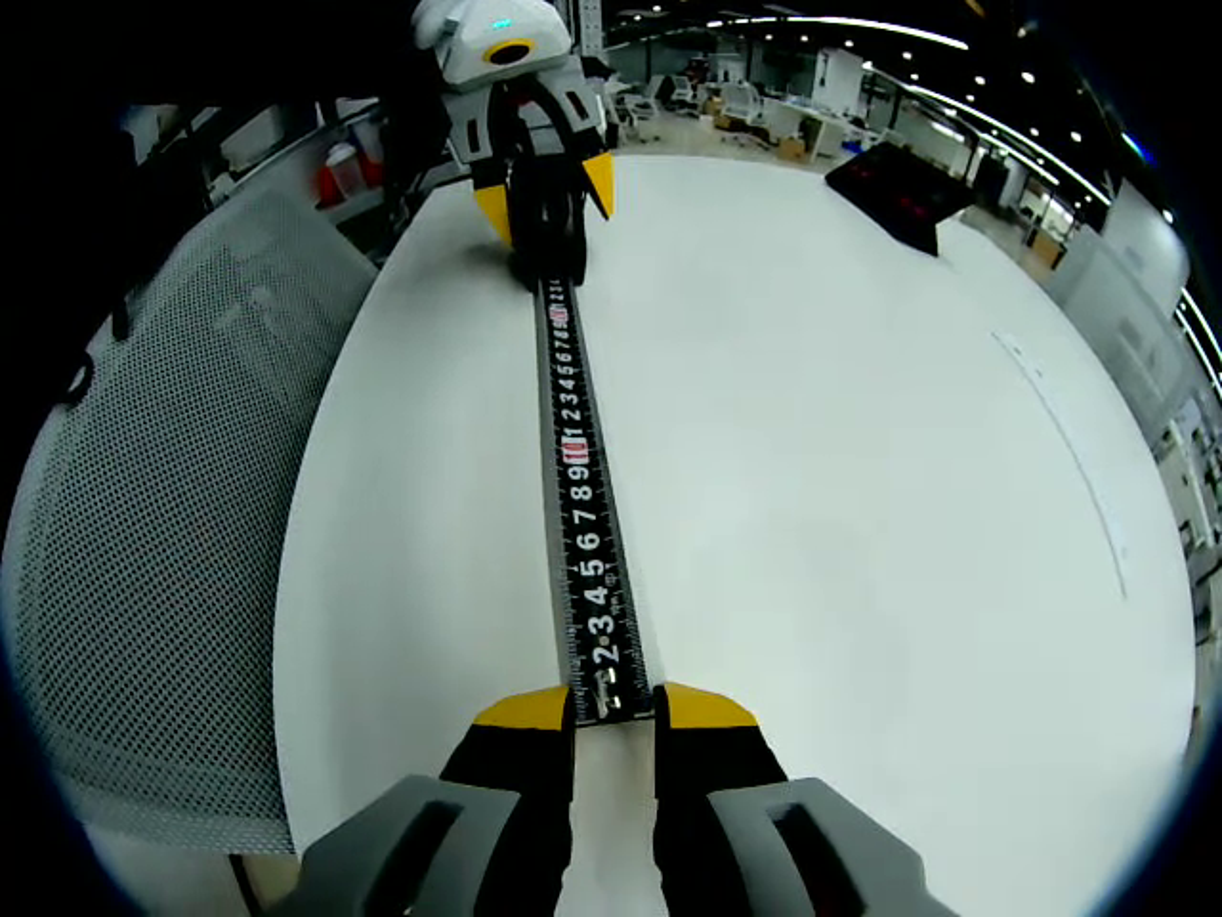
The tape measure at pixel (608,682) measures 2.4 cm across.
From the viewpoint of this photo, the tape measure at pixel (608,682) is 11.2 cm away.
